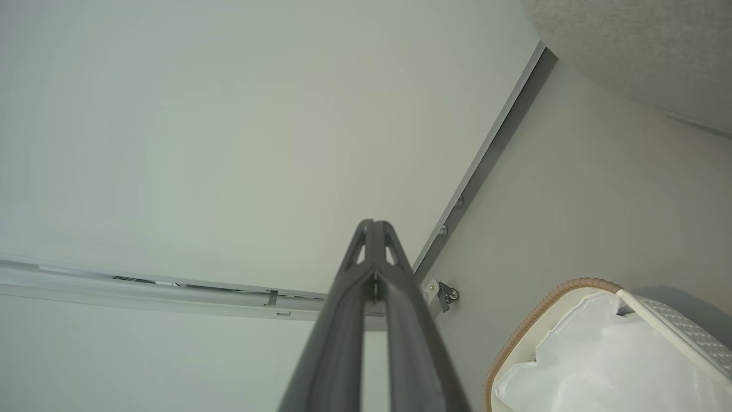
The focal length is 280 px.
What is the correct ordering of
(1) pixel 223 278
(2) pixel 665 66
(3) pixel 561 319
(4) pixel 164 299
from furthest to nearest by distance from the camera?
1. (1) pixel 223 278
2. (4) pixel 164 299
3. (3) pixel 561 319
4. (2) pixel 665 66

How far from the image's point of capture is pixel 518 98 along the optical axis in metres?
0.681

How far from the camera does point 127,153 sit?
564mm

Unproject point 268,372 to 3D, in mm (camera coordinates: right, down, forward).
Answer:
(-224, 387, 640)

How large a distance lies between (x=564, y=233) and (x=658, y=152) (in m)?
0.186

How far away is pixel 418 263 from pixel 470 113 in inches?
18.73

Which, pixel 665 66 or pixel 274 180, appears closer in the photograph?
pixel 665 66

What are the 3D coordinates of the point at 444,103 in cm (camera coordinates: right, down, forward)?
(16.9, -21.8, 59.9)

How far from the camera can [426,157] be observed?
0.670 meters

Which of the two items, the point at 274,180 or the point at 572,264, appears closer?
the point at 572,264

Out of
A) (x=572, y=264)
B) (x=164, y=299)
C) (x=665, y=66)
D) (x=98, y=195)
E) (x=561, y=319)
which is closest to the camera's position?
(x=665, y=66)

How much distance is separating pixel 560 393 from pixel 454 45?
2.011 feet

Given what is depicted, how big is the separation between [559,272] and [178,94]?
30.83 inches

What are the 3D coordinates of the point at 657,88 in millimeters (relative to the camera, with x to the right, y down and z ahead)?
(246, -98, 224)

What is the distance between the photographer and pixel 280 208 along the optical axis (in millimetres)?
701

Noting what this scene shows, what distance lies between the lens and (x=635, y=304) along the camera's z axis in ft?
0.866

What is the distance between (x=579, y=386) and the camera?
386 mm

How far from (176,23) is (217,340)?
661 mm

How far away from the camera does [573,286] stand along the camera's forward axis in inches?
13.52

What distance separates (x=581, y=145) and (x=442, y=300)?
1.581 feet

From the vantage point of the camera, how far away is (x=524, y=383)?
0.412 meters

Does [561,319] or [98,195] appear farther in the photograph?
[98,195]

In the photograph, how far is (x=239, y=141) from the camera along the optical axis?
59.2cm
